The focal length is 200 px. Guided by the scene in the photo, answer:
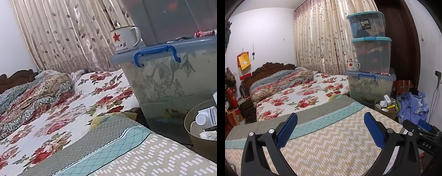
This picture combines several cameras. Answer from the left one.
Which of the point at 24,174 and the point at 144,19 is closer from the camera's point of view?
the point at 24,174

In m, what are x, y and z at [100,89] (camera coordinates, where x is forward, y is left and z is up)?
(1.448, 0.054, -0.011)

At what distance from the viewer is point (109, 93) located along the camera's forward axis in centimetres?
124.3

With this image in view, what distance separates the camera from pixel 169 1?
57.1 centimetres

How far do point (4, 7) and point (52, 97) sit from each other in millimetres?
1748

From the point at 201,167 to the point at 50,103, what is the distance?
1497 mm

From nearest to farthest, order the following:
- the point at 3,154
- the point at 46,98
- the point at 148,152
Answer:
the point at 148,152, the point at 3,154, the point at 46,98

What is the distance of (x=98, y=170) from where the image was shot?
16.25 inches

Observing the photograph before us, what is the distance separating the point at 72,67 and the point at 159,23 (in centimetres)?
154.8

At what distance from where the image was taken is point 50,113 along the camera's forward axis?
1.479m

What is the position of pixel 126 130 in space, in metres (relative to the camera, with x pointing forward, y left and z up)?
(0.534, -0.048, -0.115)

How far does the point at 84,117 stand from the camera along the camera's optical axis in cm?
100.4

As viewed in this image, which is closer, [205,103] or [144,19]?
[205,103]

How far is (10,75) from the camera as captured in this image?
2.427m

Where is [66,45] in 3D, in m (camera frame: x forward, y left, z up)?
(1.979, 0.421, 0.433)

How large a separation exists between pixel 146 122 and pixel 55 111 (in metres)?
0.798

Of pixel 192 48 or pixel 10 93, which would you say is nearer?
pixel 192 48

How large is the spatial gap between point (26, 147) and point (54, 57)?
1422 millimetres

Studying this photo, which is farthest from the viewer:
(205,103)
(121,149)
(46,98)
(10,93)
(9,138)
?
(10,93)

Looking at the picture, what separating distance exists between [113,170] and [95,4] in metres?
1.418

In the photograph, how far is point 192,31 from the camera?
571 mm

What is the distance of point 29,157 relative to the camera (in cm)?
84.8

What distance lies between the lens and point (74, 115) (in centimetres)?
114.7
